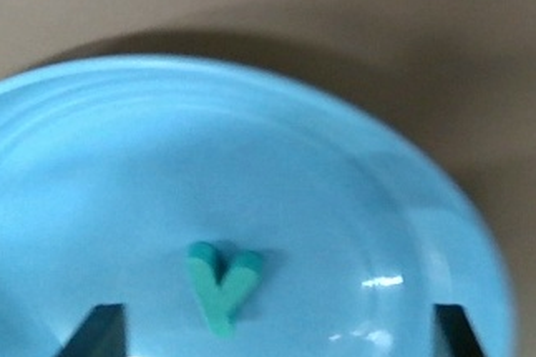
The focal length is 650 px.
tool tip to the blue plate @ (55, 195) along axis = 3.8 centimeters.
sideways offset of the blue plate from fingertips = Left by 7.3 centimeters.
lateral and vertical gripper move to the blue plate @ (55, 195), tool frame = Left by 7.3 centimeters, then up by 2.5 centimeters.
